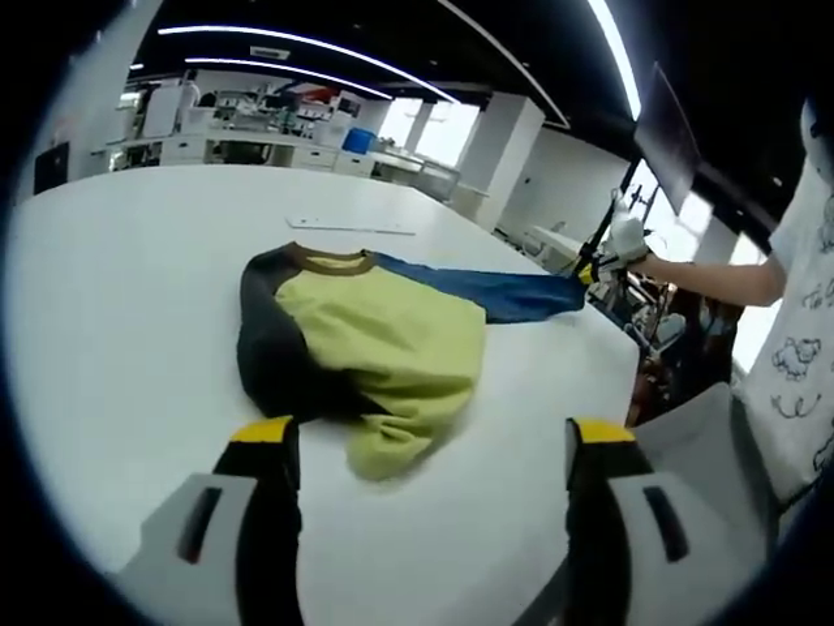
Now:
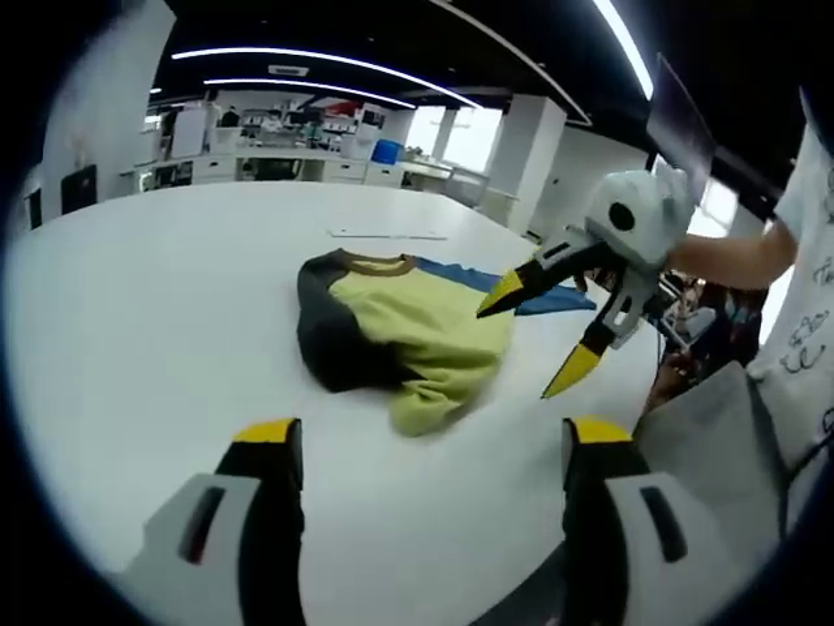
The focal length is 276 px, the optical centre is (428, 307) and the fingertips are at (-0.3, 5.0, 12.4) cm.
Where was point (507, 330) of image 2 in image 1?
[480, 344]
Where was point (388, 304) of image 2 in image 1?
[342, 317]
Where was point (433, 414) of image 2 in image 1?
[399, 456]
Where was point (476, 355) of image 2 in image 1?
[446, 381]
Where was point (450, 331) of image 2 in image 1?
[416, 349]
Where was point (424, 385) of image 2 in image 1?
[387, 422]
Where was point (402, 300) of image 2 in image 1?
[359, 311]
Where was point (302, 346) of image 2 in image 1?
[242, 370]
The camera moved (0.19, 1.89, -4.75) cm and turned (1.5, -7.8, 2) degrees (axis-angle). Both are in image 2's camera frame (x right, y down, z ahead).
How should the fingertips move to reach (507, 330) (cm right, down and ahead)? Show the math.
Same point in image 1: (480, 344)
Lens distortion: small
With the camera's turn undone = (480, 344) rotated by (-1.5, 7.8, -2) degrees = (522, 350)
Disparity in y = 350 − 330 = 20 px
Pixels from centre = 350 − 307 = 43 px
Depth = (focal length × move down − pixels from centre × move ahead) ÷ disparity = (276 × 1.89 − 43 × (-4.75)) ÷ 20 = (521.64 − (-204.25)) ÷ 20 = 725.89 ÷ 20 = 36.3 cm
Right of the camera ≈ 10.7 cm
Down from the camera ≈ 3.2 cm
Offset = (right, down, depth) − fingertips = (10.7, 3.2, 36.3) − (-0.3, 5.0, 12.4) = (11.0, -1.8, 23.9) cm
Between the fingers? no
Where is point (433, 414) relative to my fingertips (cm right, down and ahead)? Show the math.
Same point in image 1: (399, 456)
Lens distortion: too large to triangulate
Depth ≈ 21.2 cm
Right of the camera ≈ 0.4 cm
Down from the camera ≈ 8.7 cm
Offset = (right, down, depth) − fingertips = (0.4, 8.7, 21.2) − (-0.3, 5.0, 12.4) = (0.7, 3.7, 8.8) cm
Between the fingers? no
